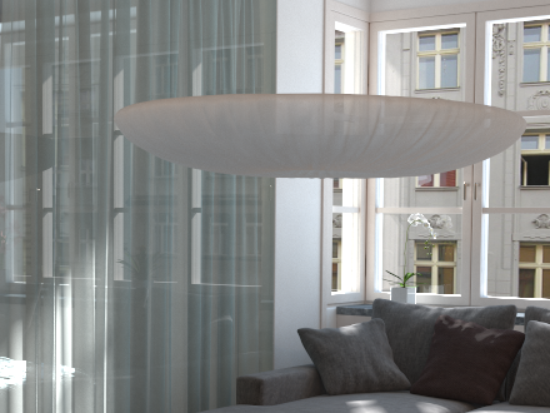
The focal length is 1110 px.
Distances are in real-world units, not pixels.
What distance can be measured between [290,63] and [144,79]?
118 cm

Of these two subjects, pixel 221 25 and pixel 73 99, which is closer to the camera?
pixel 73 99

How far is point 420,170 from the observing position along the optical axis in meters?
3.85

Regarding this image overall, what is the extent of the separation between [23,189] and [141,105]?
101cm

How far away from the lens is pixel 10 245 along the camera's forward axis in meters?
4.36

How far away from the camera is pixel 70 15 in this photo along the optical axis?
4642mm

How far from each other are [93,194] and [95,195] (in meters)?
0.01

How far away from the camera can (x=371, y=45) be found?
662cm

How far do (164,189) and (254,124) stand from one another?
1.78 metres

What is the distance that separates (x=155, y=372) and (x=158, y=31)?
1534 millimetres

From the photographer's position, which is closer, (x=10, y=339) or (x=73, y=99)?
(x=10, y=339)

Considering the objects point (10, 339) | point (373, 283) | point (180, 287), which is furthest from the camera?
point (373, 283)

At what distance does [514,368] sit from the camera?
544 cm

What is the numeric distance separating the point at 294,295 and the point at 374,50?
1.61 meters

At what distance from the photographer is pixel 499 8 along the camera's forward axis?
6.15 metres

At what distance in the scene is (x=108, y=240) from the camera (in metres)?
4.80

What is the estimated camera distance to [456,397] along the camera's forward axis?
5212 mm

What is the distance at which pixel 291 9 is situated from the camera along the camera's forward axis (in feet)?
19.6

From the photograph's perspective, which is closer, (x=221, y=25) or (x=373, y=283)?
(x=221, y=25)

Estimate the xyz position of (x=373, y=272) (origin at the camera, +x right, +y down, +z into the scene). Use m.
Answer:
(0.59, 0.39, 6.57)

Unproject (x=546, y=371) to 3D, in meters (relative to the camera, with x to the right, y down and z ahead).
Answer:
(1.26, 0.76, 5.04)

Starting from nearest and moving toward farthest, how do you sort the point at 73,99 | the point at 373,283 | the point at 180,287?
the point at 73,99 → the point at 180,287 → the point at 373,283

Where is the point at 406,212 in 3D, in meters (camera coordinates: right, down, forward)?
(0.77, 0.03, 6.47)
